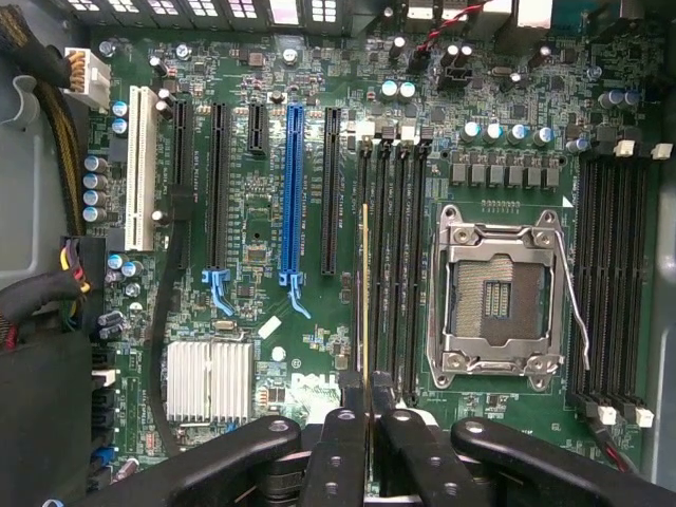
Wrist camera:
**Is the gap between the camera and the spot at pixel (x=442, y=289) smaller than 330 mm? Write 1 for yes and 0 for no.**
1

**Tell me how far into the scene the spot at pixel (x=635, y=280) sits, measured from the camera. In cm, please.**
Around 23.1 cm

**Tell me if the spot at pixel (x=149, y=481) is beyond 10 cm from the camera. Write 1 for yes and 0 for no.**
0

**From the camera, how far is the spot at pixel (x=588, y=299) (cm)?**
Around 23.2 cm

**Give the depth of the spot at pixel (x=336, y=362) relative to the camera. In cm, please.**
Around 23.4 cm

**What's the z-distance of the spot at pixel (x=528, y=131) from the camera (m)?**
Around 0.232 m

